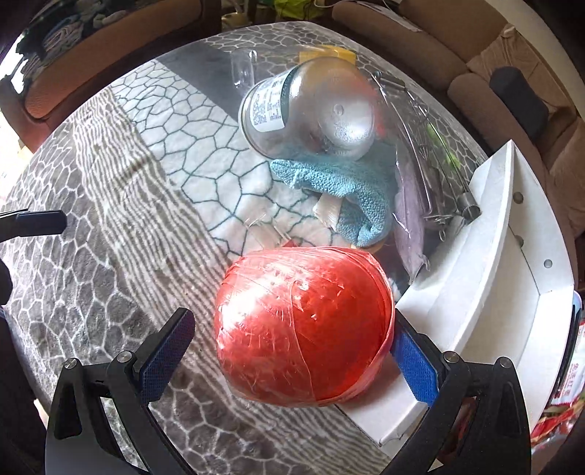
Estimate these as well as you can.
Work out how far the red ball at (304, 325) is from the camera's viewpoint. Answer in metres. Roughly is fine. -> Looks like 0.08 metres.
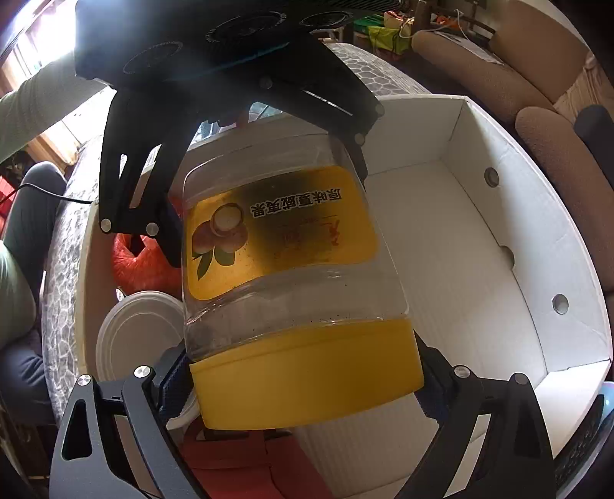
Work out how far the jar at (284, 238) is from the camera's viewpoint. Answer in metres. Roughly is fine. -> Looks like 0.08 metres.
